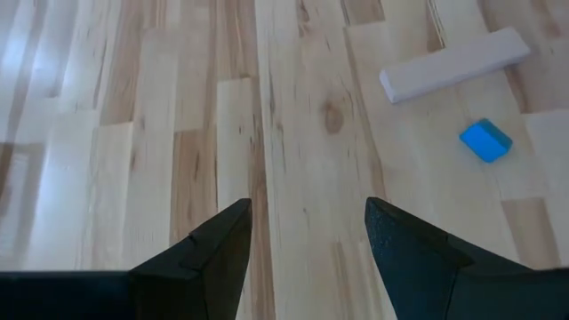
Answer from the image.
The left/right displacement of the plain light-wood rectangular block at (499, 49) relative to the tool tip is 17.7cm right.
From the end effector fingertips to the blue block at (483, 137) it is 18.9cm.
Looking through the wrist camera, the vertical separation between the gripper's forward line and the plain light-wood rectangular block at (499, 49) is 6.4cm up.
